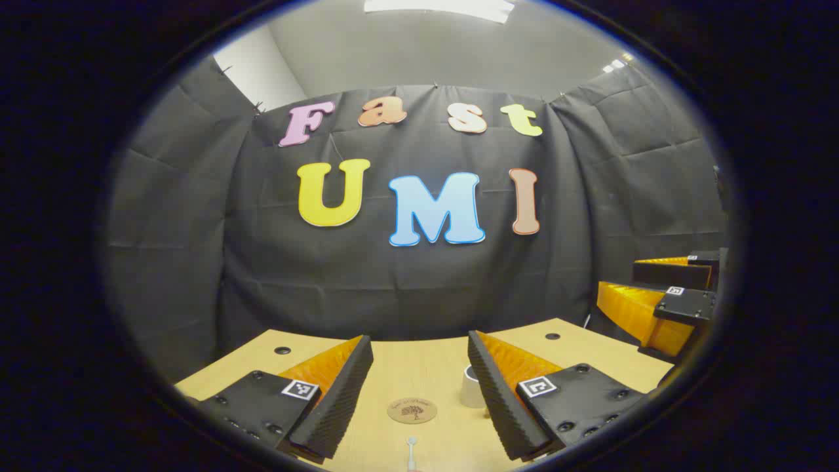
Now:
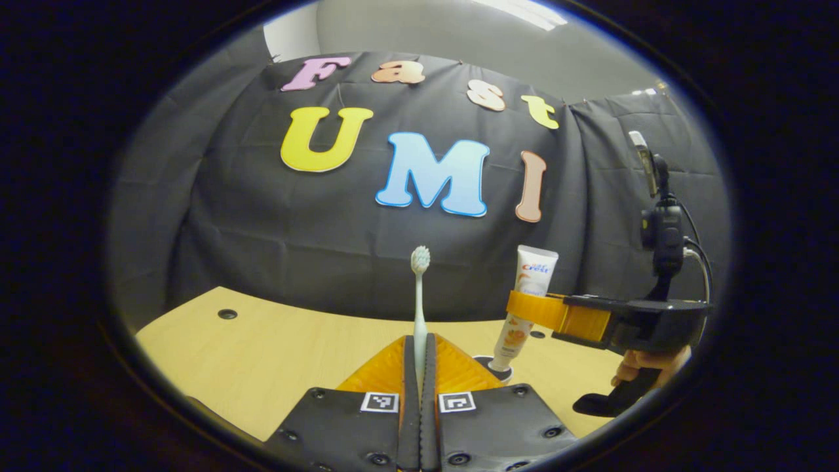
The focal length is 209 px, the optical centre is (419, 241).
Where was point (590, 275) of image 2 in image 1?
[602, 270]
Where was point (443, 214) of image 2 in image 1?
[448, 246]
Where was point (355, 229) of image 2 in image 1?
[378, 269]
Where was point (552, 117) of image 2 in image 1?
[534, 123]
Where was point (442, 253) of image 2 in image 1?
[453, 278]
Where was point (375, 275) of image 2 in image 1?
[402, 305]
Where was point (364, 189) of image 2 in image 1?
[378, 235]
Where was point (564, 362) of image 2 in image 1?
[574, 358]
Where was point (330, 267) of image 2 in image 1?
[363, 303]
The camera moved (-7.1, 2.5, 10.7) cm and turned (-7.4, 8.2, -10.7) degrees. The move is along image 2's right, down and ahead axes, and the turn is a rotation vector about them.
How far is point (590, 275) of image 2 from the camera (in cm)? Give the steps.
In image 1: (602, 270)
Lens distortion: too large to triangulate
Depth by eye ≈ 60.6 cm
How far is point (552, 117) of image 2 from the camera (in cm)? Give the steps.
In image 1: (534, 123)
Lens distortion: too large to triangulate
Depth by eye ≈ 74.3 cm
